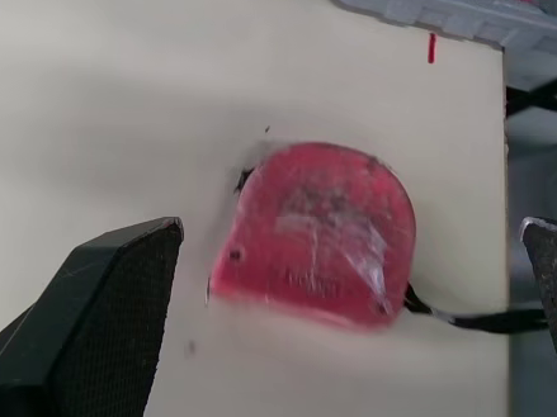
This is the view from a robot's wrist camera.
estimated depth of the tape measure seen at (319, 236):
146 millimeters.
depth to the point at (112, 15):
182 millimeters.
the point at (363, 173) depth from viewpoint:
156 millimeters.
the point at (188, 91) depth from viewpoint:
177 millimeters.
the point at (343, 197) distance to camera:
153 millimeters.
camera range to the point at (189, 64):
180 millimeters.
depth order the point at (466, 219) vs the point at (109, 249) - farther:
The point at (466, 219).
